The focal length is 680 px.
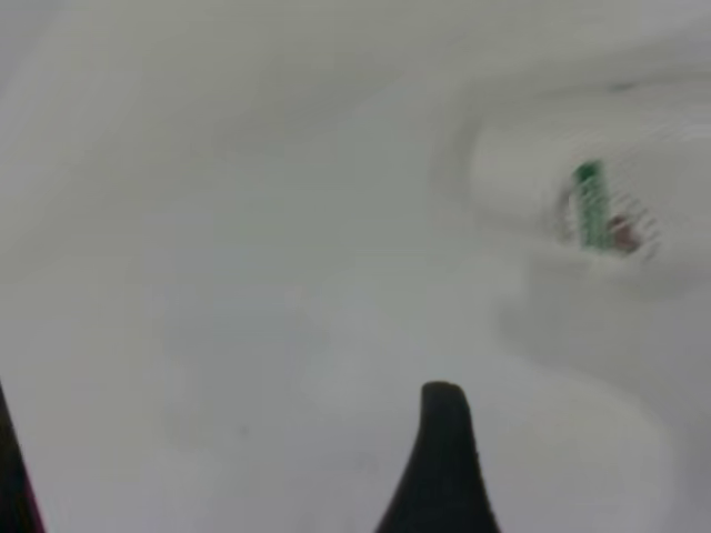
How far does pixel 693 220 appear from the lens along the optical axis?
34.0cm

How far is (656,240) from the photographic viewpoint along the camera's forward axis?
1.142 ft

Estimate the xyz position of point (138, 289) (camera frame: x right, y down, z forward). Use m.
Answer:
(-0.161, 0.011, 0.490)

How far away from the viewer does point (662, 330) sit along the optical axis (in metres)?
0.349

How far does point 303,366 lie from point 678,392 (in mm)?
217

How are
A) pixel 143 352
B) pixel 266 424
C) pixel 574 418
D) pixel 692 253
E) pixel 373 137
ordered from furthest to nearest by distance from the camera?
1. pixel 143 352
2. pixel 266 424
3. pixel 373 137
4. pixel 574 418
5. pixel 692 253

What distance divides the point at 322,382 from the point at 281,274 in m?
0.074

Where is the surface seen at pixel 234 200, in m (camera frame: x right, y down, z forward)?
(-0.085, -0.049, 0.451)

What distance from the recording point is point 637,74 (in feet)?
1.136

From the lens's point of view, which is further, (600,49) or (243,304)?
(243,304)

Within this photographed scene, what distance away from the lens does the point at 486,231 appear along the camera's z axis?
38.3 centimetres

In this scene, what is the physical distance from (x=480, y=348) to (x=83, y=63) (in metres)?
0.347

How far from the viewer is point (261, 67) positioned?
0.435m

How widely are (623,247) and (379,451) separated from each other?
0.290 meters

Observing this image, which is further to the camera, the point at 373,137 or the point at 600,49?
the point at 373,137

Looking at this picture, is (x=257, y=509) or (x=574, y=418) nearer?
(x=574, y=418)

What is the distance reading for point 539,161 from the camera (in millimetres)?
369

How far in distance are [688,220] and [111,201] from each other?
1.233 ft

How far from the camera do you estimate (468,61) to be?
1.251ft

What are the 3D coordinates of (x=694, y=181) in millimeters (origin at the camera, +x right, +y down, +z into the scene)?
(163, -46, 339)

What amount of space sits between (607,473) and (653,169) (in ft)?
0.529

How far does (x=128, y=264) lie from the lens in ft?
1.615

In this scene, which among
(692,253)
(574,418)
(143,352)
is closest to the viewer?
(692,253)
